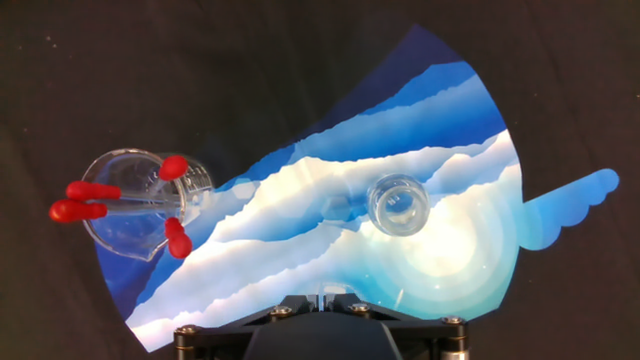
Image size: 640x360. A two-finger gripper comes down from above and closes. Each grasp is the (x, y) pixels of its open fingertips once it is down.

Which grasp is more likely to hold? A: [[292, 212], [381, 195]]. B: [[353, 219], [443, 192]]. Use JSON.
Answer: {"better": "B", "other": "finger_hits_object"}

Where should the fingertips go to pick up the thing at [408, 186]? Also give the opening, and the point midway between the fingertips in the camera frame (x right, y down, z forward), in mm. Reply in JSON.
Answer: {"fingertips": [[352, 217], [447, 199]], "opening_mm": 71, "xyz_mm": [56, 17, 335]}

